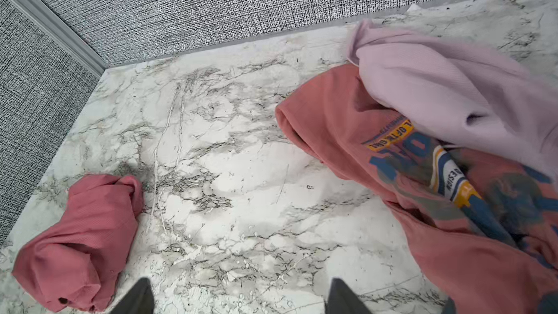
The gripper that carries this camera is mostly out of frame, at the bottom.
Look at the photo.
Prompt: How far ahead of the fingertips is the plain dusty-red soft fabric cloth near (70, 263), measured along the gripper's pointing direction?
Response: Approximately 19.0 centimetres.

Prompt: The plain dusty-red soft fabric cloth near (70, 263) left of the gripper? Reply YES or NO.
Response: YES.

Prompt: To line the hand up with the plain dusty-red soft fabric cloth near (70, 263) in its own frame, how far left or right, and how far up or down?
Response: 22.4 centimetres to the left, 20.6 centimetres down.

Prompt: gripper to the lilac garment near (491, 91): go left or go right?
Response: Right.

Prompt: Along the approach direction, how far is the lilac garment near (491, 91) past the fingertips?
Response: Approximately 18.1 centimetres.

